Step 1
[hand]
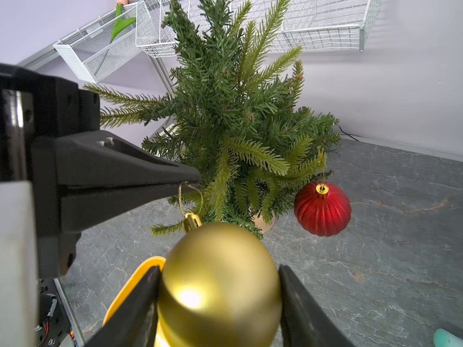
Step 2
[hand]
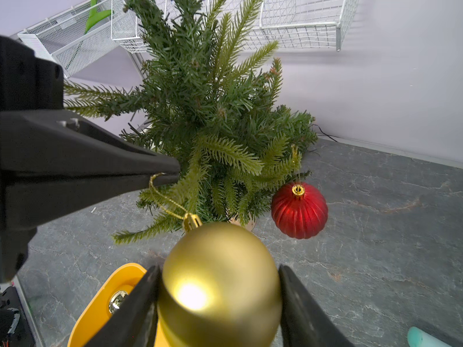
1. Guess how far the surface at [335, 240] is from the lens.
390 millimeters
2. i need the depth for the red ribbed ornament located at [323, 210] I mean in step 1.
206 millimeters
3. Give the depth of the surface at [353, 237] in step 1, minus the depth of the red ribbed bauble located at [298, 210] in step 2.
200 millimeters
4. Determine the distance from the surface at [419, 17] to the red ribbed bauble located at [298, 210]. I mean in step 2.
357 millimeters
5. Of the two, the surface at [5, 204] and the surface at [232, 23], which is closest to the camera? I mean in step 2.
the surface at [5, 204]
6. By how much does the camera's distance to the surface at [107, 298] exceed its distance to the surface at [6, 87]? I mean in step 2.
289 millimeters
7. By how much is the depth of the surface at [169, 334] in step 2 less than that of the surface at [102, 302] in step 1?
371 millimeters
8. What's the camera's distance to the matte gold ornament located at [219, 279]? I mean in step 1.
73 millimeters
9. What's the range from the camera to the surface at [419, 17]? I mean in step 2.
313 millimeters
